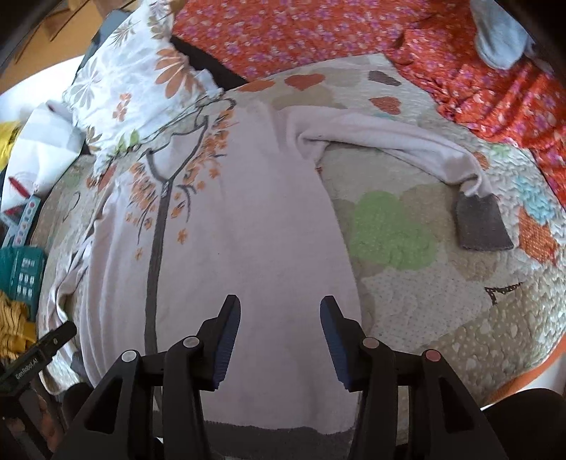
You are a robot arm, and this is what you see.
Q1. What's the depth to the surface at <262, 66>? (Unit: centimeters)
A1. It's 43.1 cm away.

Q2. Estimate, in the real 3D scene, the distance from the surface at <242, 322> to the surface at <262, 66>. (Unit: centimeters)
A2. About 58.8 cm, straight-line.

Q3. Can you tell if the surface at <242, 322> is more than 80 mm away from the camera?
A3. Yep

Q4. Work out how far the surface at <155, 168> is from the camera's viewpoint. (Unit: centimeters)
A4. Somewhere near 35.8 cm.

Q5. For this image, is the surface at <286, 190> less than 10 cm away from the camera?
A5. Nope

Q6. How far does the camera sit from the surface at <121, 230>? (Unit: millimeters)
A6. Estimated at 307 mm.

